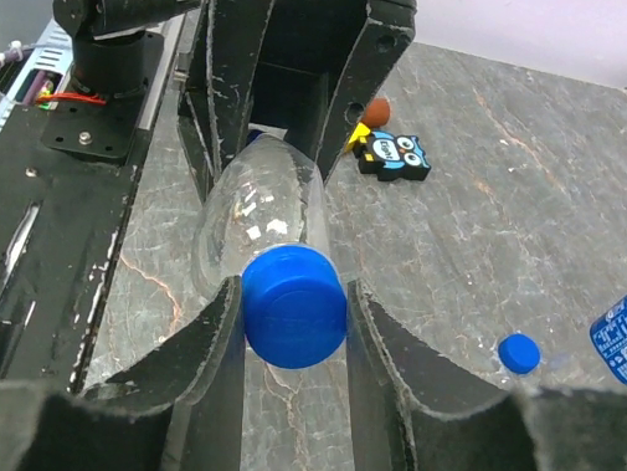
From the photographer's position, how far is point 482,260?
1.608 feet

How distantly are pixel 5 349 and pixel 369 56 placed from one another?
284 mm

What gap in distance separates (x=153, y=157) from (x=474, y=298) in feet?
1.00

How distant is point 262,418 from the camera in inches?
13.70

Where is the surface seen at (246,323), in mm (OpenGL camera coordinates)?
(-14, -18, -110)

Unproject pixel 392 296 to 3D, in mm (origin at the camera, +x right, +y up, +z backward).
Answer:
(64, -49, -438)

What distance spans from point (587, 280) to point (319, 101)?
0.39 metres

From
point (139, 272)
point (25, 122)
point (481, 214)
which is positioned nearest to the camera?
point (139, 272)

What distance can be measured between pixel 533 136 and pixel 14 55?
56.9 cm

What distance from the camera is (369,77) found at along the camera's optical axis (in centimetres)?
21.5

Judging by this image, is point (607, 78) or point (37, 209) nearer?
point (37, 209)

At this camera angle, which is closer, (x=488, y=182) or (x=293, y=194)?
(x=293, y=194)

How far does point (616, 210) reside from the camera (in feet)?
1.94

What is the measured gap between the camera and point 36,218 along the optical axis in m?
0.39

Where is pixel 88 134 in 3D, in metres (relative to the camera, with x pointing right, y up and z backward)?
(-0.190, 0.085, -0.449)

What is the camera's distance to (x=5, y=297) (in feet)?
1.15

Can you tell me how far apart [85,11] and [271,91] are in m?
0.24

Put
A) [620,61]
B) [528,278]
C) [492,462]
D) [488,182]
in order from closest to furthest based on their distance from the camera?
[492,462] → [528,278] → [488,182] → [620,61]

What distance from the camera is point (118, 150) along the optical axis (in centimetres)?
44.8

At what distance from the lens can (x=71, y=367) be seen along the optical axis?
0.34 meters

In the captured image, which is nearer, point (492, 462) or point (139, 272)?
point (492, 462)

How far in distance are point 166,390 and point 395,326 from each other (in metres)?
0.05

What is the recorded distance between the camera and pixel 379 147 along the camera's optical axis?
526mm
